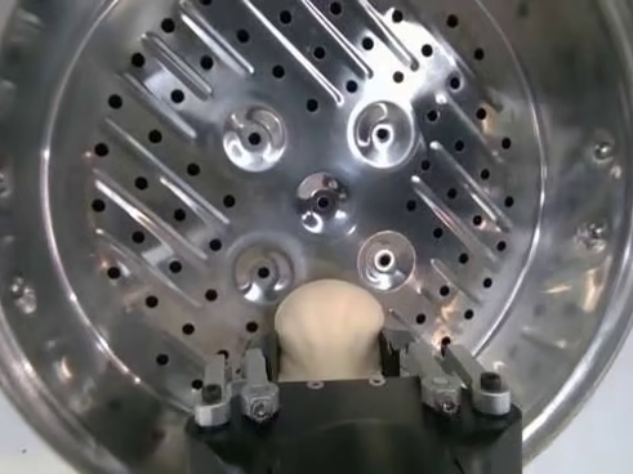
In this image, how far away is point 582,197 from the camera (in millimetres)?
232

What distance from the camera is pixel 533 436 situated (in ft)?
0.766

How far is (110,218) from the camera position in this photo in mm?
207

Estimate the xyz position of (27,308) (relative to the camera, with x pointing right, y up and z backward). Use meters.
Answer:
(-0.119, -0.029, -0.170)

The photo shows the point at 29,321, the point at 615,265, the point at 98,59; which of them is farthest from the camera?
the point at 615,265

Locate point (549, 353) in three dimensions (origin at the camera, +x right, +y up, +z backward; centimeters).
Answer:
(12.9, -6.4, -23.3)

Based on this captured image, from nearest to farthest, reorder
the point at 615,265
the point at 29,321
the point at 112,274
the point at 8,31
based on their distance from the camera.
the point at 8,31
the point at 29,321
the point at 615,265
the point at 112,274

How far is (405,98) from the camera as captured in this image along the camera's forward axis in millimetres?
230

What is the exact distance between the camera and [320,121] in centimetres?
22.2

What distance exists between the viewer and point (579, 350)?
211 millimetres

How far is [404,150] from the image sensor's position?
23.3 centimetres

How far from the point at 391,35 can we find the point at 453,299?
153 millimetres

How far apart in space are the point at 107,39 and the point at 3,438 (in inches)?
14.42

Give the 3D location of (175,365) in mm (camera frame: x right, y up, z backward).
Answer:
(-82, -74, -243)

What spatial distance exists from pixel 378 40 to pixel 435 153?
67 mm

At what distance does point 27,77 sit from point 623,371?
23.03 inches

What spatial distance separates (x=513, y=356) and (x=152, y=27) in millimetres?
261

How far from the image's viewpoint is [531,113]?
0.245m

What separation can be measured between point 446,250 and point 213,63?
161 millimetres

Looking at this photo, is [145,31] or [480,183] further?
[480,183]

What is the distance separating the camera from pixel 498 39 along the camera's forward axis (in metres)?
0.236

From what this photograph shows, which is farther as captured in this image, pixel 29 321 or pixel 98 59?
pixel 98 59

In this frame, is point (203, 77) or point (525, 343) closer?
point (203, 77)
